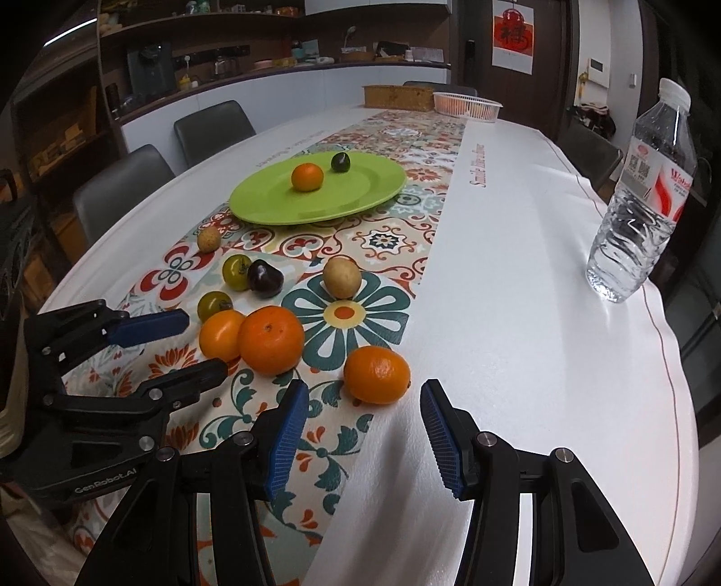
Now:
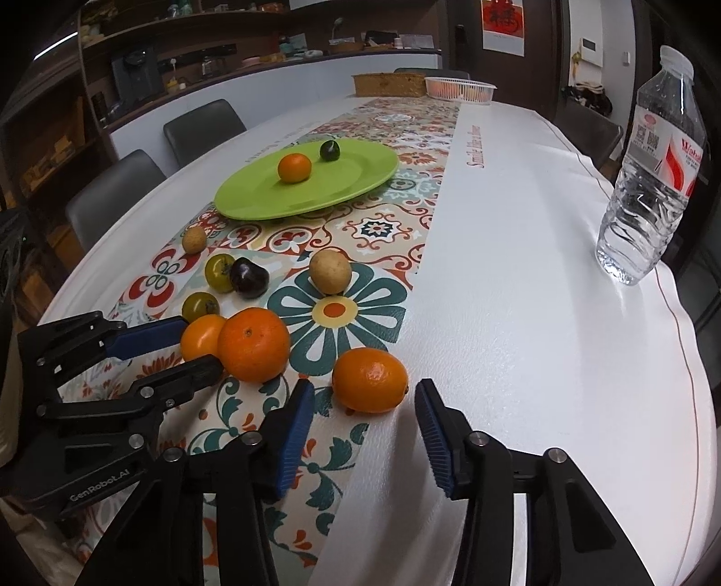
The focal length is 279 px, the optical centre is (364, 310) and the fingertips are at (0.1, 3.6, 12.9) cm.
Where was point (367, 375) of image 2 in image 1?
[376, 369]
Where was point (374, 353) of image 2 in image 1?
[381, 351]
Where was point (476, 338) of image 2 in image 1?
[471, 343]
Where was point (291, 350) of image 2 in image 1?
[304, 346]
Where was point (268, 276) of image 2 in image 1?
[283, 279]
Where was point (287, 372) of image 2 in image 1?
[299, 366]
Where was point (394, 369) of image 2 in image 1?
[400, 365]
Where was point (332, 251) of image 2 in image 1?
[343, 259]
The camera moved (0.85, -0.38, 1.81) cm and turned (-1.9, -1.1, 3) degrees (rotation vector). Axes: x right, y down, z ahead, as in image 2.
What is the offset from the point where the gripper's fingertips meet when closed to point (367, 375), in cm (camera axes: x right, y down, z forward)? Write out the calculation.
Match in image 1: (376, 369)
Lens distortion: small
With the camera's turn undone = (376, 369) rotated by (1.9, 1.1, -3) degrees = (384, 359)
Disparity in x = 384 - 367 = 17 px
Pixels from centre = 384 - 364 = 20 px
Depth = (focal length · move right - pixels from centre · move ahead) / disparity = (279 · 0.85 - 20 · 1.81) / 17 = (237.15 - 36.2) / 17 = 200.95 / 17 = 11.8 cm
Right of the camera = (x - centre x) · depth / focal length = (367 - 364) · 11.8 / 279 = 0.1 cm
Down from the camera = (y - centre y) · depth / focal length = (375 - 310) · 11.8 / 279 = 2.7 cm
Offset = (right, down, depth) - fingertips = (0.1, 2.7, 11.8) - (0.1, 3.6, 12.9) = (0.0, -0.9, -1.1) cm
Would closing now pinch that exact spot? maybe
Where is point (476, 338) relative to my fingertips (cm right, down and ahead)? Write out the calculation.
Match in image 1: (471, 343)
Lens distortion: too large to triangulate
Depth ≈ 15.3 cm
Right of the camera ≈ 6.5 cm
Down from the camera ≈ 1.6 cm
Offset = (right, down, depth) - fingertips = (6.5, 1.6, 15.3) - (0.1, 3.6, 12.9) = (6.4, -2.0, 2.4) cm
Would closing now pinch that exact spot? no
